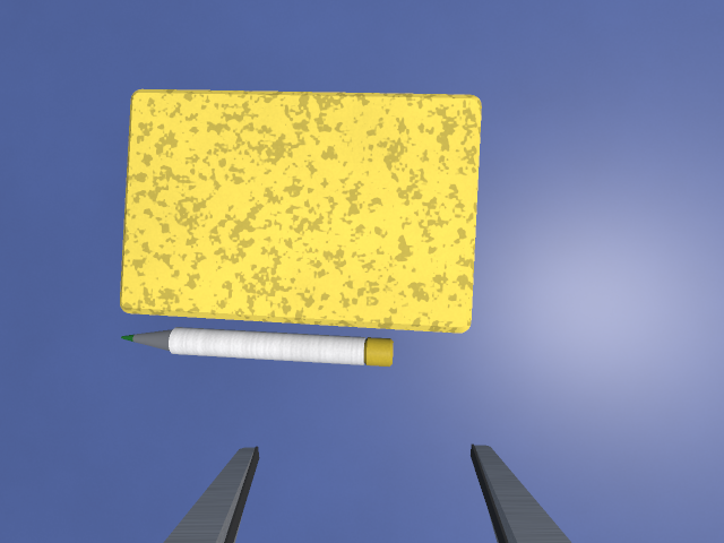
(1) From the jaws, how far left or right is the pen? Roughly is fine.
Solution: Approximately 3 centimeters to the left.
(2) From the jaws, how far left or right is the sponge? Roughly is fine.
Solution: Approximately 2 centimeters to the left.
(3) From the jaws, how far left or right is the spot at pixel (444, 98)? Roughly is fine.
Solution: Approximately 2 centimeters to the right.
